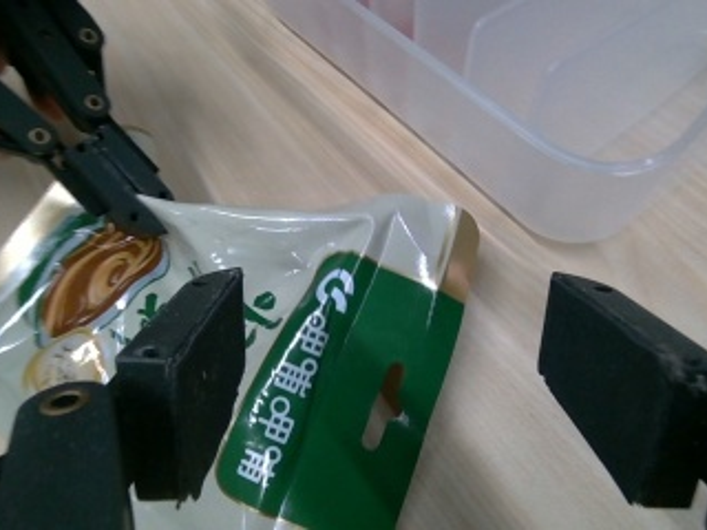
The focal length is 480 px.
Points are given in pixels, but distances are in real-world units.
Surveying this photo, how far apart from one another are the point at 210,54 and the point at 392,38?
0.423 ft

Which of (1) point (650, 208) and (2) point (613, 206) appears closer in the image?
(2) point (613, 206)

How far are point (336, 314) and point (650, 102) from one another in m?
0.15

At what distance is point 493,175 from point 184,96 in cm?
15.7

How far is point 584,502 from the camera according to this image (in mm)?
130

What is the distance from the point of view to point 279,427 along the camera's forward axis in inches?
5.06

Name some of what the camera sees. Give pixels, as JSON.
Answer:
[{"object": "clear plastic bin", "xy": [586, 166]}]

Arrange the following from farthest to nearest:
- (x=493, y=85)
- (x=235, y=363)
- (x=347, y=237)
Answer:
(x=493, y=85) → (x=347, y=237) → (x=235, y=363)

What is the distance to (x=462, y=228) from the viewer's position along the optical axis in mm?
156

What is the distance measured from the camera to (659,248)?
164mm

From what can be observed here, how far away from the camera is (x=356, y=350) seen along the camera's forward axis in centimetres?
13.8

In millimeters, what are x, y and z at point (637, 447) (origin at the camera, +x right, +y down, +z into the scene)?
(42, 27, 71)

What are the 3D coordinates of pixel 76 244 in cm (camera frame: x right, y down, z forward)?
(-10.7, -0.8, 18.3)

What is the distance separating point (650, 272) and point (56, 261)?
214mm

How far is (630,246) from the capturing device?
16.6cm

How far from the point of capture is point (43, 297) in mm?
178

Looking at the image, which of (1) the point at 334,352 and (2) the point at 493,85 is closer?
(1) the point at 334,352

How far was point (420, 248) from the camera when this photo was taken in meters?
0.15
